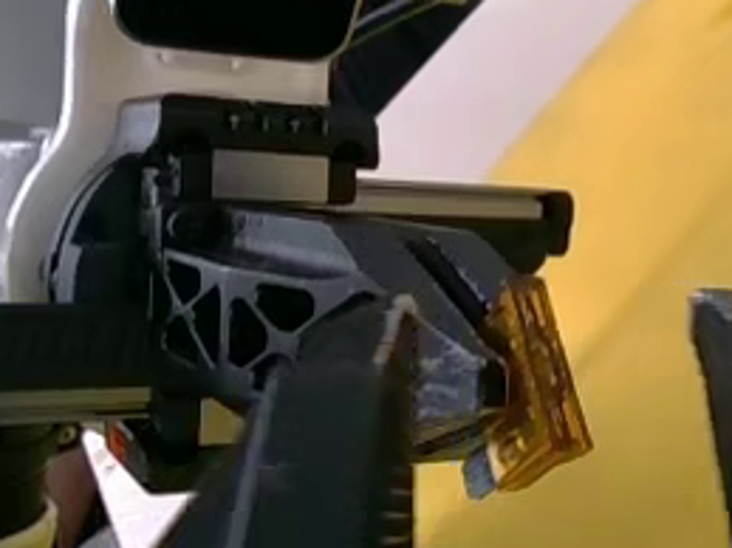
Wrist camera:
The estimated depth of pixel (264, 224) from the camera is 15.4 centimetres.
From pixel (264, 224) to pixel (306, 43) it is 5.0 centimetres.
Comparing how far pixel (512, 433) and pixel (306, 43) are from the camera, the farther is pixel (306, 43).
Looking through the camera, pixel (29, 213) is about 20.4 centimetres away.
